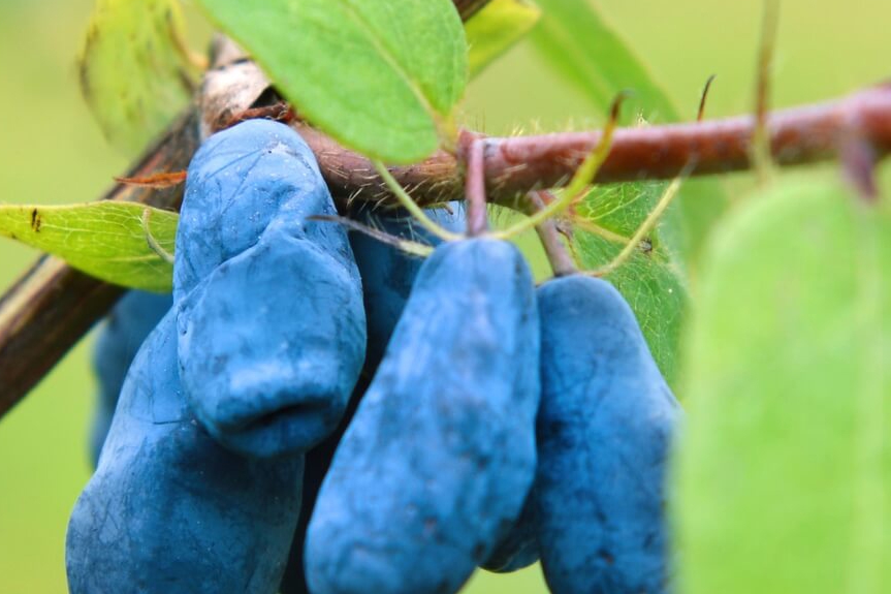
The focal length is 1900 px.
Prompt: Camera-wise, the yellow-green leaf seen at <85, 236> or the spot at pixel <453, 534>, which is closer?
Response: spot at pixel <453, 534>

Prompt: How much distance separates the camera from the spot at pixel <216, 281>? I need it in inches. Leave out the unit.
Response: 3.7

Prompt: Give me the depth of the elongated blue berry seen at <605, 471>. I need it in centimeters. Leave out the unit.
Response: 9.1

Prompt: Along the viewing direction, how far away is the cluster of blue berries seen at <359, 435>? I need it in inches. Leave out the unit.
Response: 3.4

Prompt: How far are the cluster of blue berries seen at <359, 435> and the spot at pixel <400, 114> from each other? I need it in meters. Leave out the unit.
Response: 0.019

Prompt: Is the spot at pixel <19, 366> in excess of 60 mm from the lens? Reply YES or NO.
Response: YES

